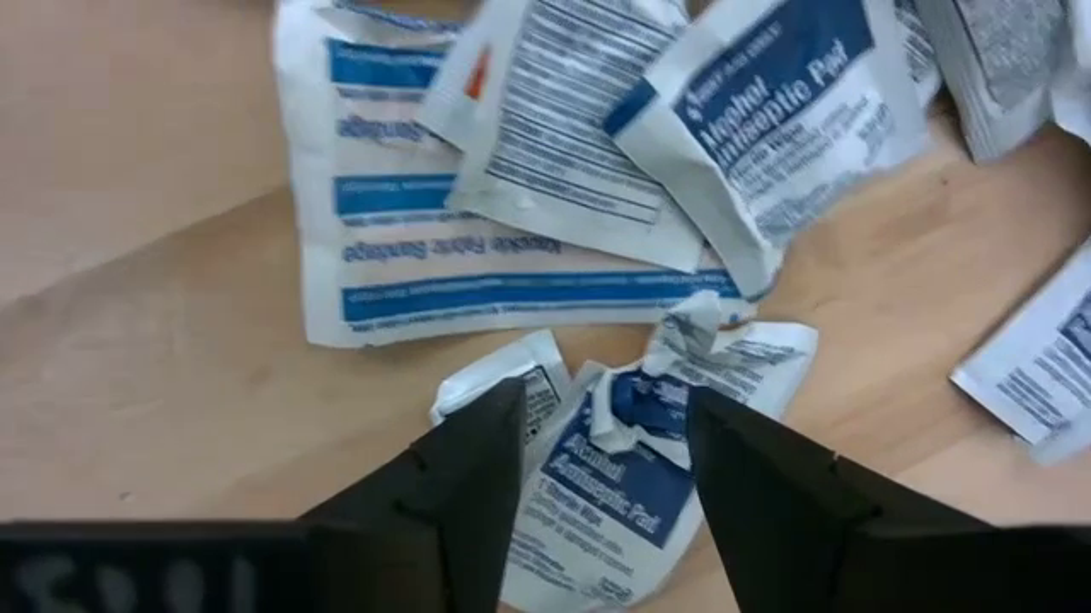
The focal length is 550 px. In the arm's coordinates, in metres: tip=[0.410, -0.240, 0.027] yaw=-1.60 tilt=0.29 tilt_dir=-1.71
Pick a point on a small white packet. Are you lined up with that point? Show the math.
Small white packet: at (529, 360)
Going straight down, the gripper lands at: (592, 395)
Offset right in the image: about -0.013 m
Offset up in the image: about 0.009 m
Image right, in the arm's axes = (cos(yaw), sin(yaw)) = (cos(-1.60), sin(-1.60)) = (-0.029, -1.000)
Image up, in the arm's axes = (-sin(yaw), cos(yaw)) = (1.000, -0.029)
Move = offset right * image right + offset up * image up = -0.013 * (-0.029, -1.000) + 0.009 * (1.000, -0.029) = (0.009, 0.013) m
New position = tip + move = (0.410, -0.240) + (0.009, 0.013) = (0.419, -0.227) m
Distance to move = sqrt(0.009^2 + 0.013^2) = 0.016 m
Lined up (within 0.02 m)? 0.016 < 0.02, so yes
